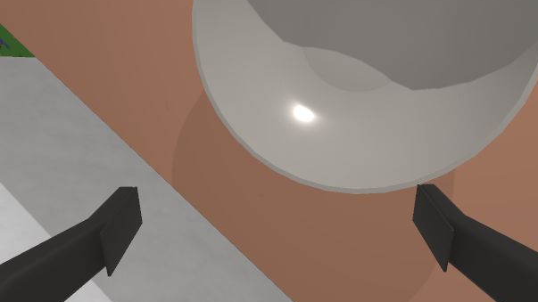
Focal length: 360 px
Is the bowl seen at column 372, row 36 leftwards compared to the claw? No.
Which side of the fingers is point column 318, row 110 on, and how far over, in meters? 0.027 m right.
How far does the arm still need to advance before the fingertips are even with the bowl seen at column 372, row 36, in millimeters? Roughly 117 mm.
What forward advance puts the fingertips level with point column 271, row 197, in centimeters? Roughly 12.2 cm.
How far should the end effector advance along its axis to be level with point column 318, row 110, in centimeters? Roughly 11.3 cm.
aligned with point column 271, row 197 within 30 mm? No.
